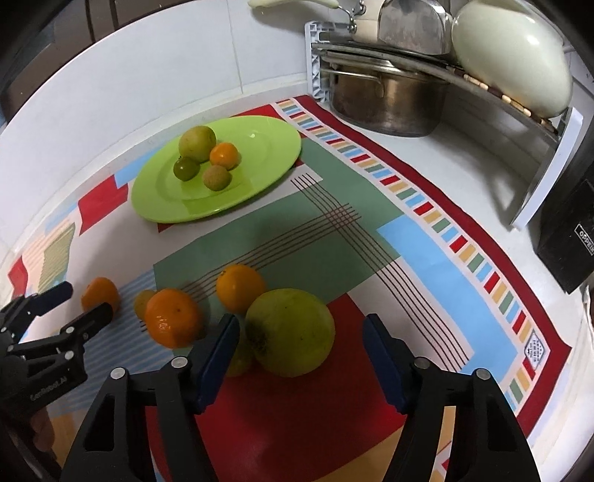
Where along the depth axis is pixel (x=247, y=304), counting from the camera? 13.4 cm
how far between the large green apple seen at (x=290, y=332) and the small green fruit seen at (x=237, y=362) 4.1 cm
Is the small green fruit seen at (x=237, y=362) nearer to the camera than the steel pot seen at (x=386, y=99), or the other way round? The small green fruit
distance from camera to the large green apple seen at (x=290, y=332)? 10.2 cm
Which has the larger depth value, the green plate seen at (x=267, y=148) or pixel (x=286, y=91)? Pixel (x=286, y=91)
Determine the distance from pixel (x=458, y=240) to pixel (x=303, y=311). 16.6 cm
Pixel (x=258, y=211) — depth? 20.6 cm
